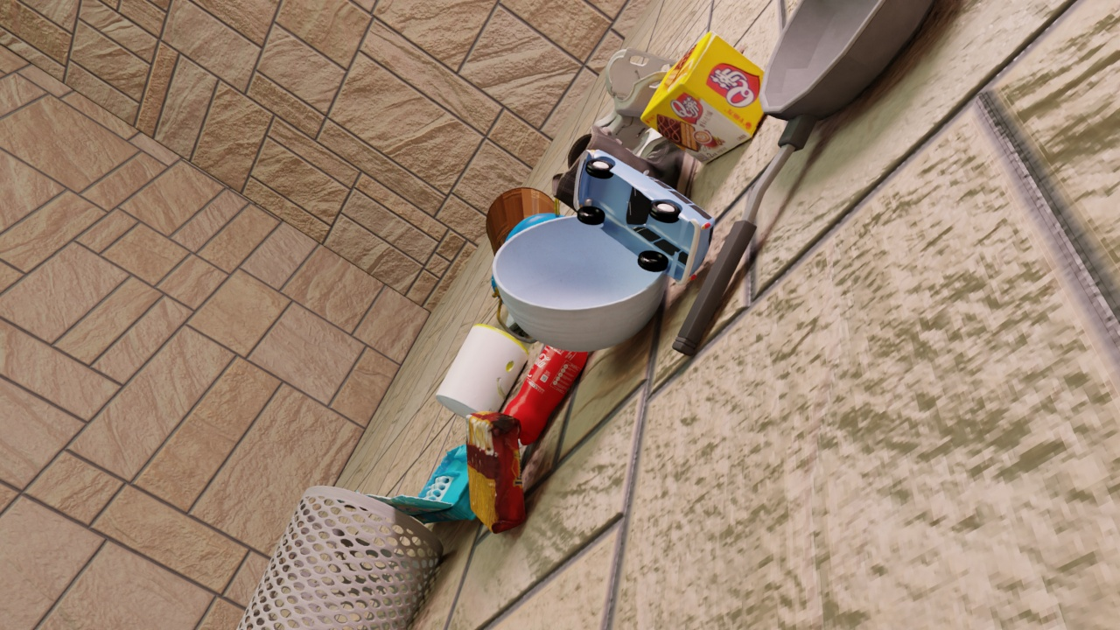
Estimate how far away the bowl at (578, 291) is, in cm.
68.5
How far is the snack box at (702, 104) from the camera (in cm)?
75.5
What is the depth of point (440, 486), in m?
0.831
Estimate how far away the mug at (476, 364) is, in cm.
102.3
